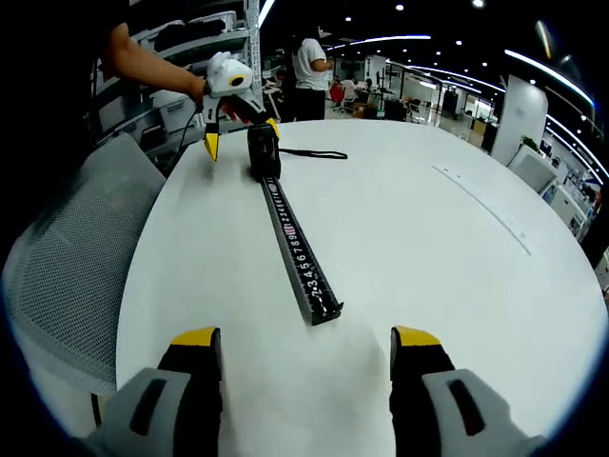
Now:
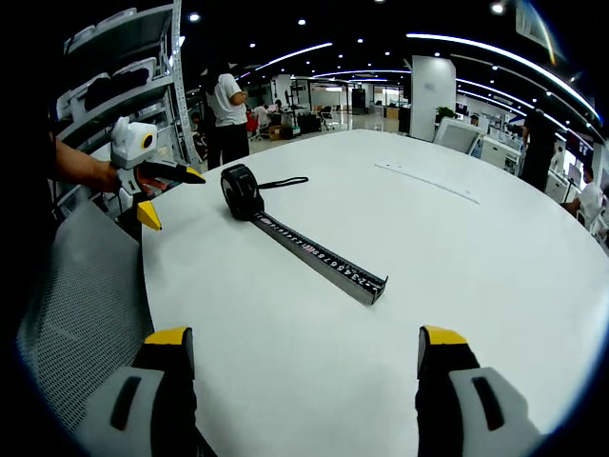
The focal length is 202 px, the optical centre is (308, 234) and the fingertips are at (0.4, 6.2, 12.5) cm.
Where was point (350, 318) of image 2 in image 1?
[287, 332]
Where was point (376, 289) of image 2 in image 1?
[326, 311]
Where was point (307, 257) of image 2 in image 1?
[282, 240]
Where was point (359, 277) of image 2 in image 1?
[316, 286]
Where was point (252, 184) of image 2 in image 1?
[270, 146]
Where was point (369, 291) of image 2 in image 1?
[313, 310]
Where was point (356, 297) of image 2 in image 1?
[302, 309]
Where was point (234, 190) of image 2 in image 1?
[252, 148]
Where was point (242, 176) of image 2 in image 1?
[261, 136]
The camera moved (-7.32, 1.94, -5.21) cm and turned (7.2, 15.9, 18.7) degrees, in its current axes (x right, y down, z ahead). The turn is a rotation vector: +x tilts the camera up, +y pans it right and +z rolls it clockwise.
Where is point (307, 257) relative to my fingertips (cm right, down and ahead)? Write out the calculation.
Same point in image 1: (282, 240)
Lens distortion: small
With the camera's turn undone = (282, 240) rotated by (-7.2, -15.9, -18.7) degrees = (230, 285)
Shift in x = 230 − 307 = -77 px
Pixels from centre = 230 − 308 = -78 px
Depth = (focal length × move right − pixels from centre × move ahead) / shift = (202 × (-7.32) − (-78) × (-5.21)) / (-77) = (-1478.64 − 406.38) / (-77) = -1885.02 / (-77) = 24.5 cm
Right of the camera = (x − centre x) × depth / focal length = (307 − 308) × 24.5 / 202 = -0.1 cm
Down from the camera = (y − centre y) × depth / focal length = (257 − 234) × 24.5 / 202 = 2.8 cm
Offset = (right, down, depth) − fingertips = (-0.1, 2.8, 24.5) − (0.4, 6.2, 12.5) = (-0.5, -3.4, 12.0) cm
If I closed now, would that point be between the fingertips? no
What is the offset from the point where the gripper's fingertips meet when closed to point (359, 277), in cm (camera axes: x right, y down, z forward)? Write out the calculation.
Same point in image 1: (316, 286)
Lens distortion: small
With the camera's turn undone = (316, 286) rotated by (-7.2, -15.9, -18.7) degrees = (281, 319)
Shift in x = 281 − 359 = -78 px
Pixels from centre = 281 − 308 = -27 px
Depth = (focal length × move right − pixels from centre × move ahead) / shift = (202 × (-7.32) − (-27) × (-5.21)) / (-78) = (-1478.64 − 140.67) / (-78) = -1619.31 / (-78) = 20.8 cm
Right of the camera ≈ 5.5 cm
Down from the camera ≈ 4.6 cm
Offset = (right, down, depth) − fingertips = (5.5, 4.6, 20.8) − (0.4, 6.2, 12.5) = (5.1, -1.6, 8.3) cm
If I closed now, would that point be between the fingertips? no
